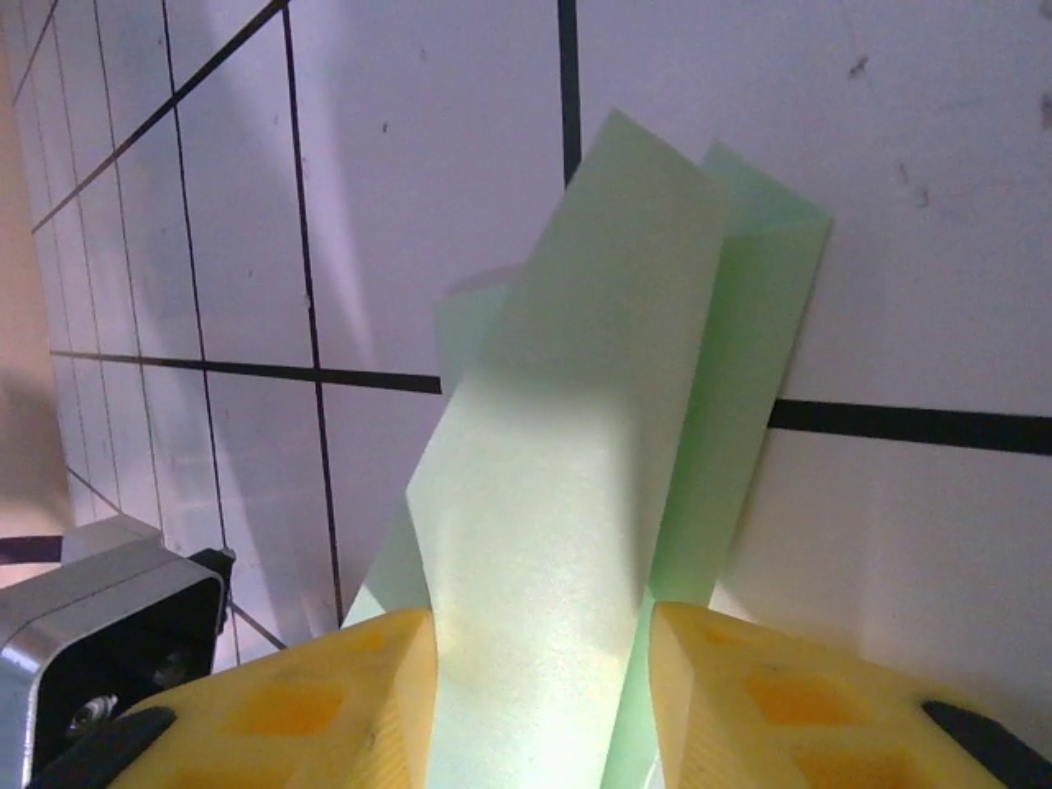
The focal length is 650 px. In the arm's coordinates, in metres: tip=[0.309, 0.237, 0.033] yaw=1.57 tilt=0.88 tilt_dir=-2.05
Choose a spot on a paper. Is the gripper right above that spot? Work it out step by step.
Paper: pixel (576, 493)
Where the gripper would land: (539, 641)
Error right in the image ≈ 0.008 m
Error up in the image ≈ 0.023 m
Image right, in the arm's axes = (cos(yaw), sin(yaw)) = (cos(1.57), sin(1.57)) = (0.001, 1.000)
Image up, in the arm's axes = (-sin(yaw), cos(yaw)) = (-1.000, 0.001)
Move = error right · image right + error up · image up = 0.008 · (0.001, 1.000) + 0.023 · (-1.000, 0.001) = (-0.023, 0.008) m
Goal = tip + move = (0.309, 0.237) + (-0.023, 0.008) = (0.286, 0.245) m
Distance to move = √((-0.023)² + 0.008²) = 0.024 m
Lined up (within 0.02 m)? 0.024 ≥ 0.02, so no
